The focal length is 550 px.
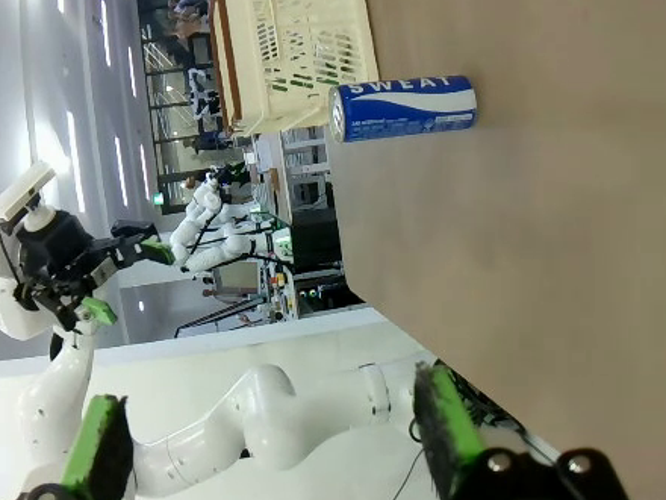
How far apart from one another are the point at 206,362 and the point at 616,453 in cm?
156.6

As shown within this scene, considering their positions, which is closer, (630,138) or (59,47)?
(630,138)

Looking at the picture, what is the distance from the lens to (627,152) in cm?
30.4

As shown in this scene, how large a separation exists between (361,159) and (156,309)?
4.719 m

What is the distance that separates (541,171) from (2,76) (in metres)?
3.850

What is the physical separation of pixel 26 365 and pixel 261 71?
1.725 metres

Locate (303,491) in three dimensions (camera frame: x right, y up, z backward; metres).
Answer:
(-0.095, -0.898, -1.879)

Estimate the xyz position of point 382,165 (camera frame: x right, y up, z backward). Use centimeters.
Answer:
(7.4, 12.3, -79.2)

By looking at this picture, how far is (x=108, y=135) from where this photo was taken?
17.573 feet

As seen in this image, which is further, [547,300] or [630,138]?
[547,300]

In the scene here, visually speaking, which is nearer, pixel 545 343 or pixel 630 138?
pixel 630 138

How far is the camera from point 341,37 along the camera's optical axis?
0.704m

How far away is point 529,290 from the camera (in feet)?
1.482

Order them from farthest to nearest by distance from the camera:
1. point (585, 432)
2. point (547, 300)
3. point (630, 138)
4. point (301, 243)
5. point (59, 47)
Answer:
1. point (59, 47)
2. point (301, 243)
3. point (547, 300)
4. point (585, 432)
5. point (630, 138)

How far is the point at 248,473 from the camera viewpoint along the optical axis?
1.819m

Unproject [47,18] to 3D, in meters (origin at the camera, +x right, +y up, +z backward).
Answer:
(-2.522, 2.085, -4.073)

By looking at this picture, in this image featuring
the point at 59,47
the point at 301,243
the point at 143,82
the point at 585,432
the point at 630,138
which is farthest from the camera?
the point at 143,82

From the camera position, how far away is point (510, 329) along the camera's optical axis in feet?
1.614

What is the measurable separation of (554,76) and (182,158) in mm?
5919

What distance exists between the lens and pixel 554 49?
0.352 meters

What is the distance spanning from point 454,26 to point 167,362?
153.2 centimetres

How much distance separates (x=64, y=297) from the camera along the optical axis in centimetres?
56.3

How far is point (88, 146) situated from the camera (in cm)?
500.6
